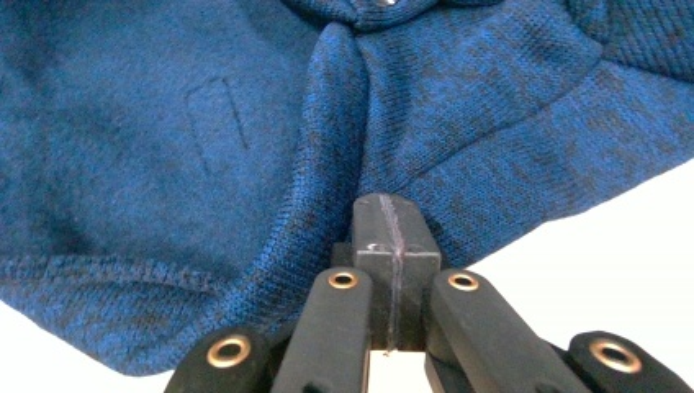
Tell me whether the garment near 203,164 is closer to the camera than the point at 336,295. No
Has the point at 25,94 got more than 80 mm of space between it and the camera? Yes
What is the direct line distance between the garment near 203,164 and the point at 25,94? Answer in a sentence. My estimate is 79 mm.
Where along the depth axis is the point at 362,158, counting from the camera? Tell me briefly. Roughly 113 mm from the viewpoint.
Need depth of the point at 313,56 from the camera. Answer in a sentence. I'd say 121 mm.
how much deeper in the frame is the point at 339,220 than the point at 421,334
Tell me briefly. Roughly 25 mm.
